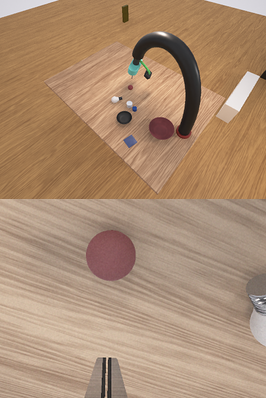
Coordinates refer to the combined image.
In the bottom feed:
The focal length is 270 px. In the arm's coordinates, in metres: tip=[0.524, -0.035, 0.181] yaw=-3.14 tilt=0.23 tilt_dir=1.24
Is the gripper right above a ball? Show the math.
Ball: pixel (110, 255)
Spot straight below the gripper: (121, 240)
Gap right in the image ≈ -0.006 m
Gap up in the image ≈ -0.006 m
Image right, in the arm's axes = (cos(yaw), sin(yaw)) = (cos(-3.14), sin(-3.14)) = (-1.000, -0.002)
Image up, in the arm's axes = (-sin(yaw), cos(yaw)) = (0.002, -1.000)
Move = gap right × image right + gap up × image up = -0.006 × (-1.000, -0.002) + (-0.006) × (0.002, -1.000) = (0.006, 0.006) m
Target = tip + move = (0.524, -0.035) + (0.006, 0.006) = (0.530, -0.029) m
Length of the move = √(0.006² + 0.006²) = 0.008 m
Lined up (within 0.02 m)? 0.008 < 0.02, so yes
